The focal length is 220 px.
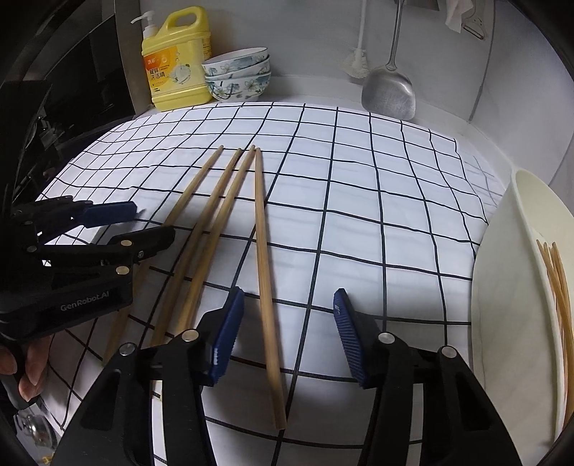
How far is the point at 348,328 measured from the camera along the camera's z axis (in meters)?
0.09

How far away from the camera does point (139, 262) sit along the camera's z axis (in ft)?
0.45

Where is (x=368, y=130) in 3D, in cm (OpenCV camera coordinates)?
(10.5, -14.9, 24.6)

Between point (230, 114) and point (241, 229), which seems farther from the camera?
point (230, 114)

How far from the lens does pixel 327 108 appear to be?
10.43 inches

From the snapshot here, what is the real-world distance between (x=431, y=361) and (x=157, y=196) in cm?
23.0

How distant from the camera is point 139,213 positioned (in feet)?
0.55

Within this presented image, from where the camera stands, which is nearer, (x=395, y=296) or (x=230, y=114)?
(x=395, y=296)

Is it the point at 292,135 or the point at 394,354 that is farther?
the point at 292,135

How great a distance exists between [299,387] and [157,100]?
0.51m

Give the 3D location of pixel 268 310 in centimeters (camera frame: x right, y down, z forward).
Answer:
(-1.1, 3.7, 11.9)

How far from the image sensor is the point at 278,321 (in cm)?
11.7

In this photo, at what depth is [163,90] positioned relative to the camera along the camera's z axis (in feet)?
0.98

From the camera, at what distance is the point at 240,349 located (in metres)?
0.11

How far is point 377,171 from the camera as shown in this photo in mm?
201

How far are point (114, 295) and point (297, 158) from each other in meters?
0.20

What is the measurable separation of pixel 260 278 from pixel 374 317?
0.07 m

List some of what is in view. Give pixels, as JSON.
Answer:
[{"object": "cream holder", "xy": [509, 308]}]
